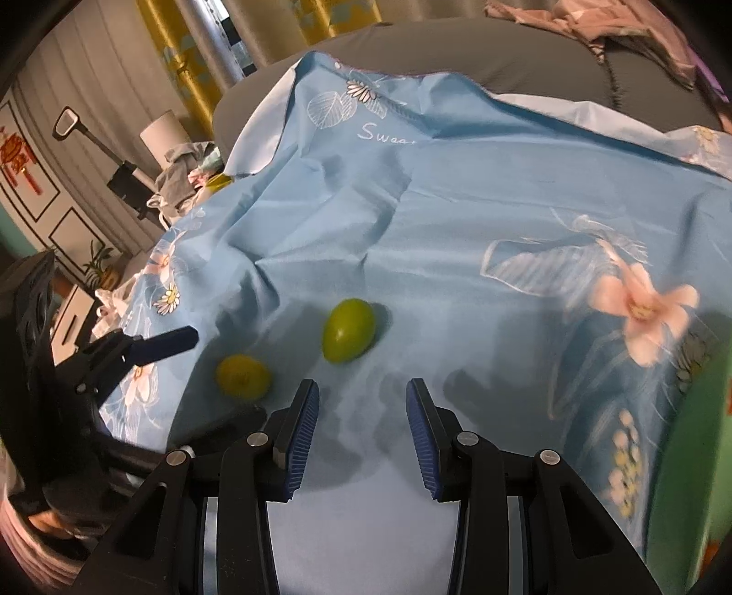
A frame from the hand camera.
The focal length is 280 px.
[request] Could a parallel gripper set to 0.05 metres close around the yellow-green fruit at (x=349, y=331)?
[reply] yep
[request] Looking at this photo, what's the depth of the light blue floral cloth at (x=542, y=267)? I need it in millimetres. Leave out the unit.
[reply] 153
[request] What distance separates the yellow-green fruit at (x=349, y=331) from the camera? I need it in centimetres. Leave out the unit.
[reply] 17.5
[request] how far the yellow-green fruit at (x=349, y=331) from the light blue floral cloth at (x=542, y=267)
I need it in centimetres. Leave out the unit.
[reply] 13.2
